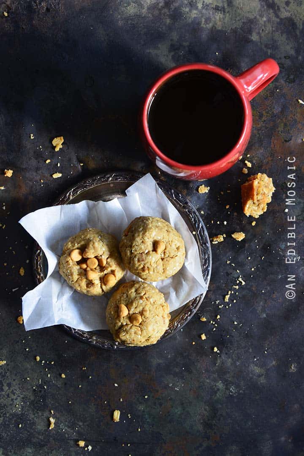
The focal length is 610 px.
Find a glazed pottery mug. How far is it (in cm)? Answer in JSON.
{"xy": [207, 114], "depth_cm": 51.1}
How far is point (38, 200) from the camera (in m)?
0.57
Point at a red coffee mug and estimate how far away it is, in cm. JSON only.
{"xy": [245, 95], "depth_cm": 49.1}
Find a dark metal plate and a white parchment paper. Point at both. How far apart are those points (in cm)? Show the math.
Dark metal plate: pixel (118, 190), depth ≈ 56.4 cm
White parchment paper: pixel (112, 222), depth ≈ 54.5 cm
Gap in the image plane ≈ 3.0 cm
Depth gap = 56.4 - 54.5 = 1.9 cm
Distance = sqrt(gap in the image plane^2 + depth gap^2) = sqrt(3.0^2 + 1.9^2) = 3.6 cm
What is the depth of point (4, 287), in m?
0.57
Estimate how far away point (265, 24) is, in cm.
57.8
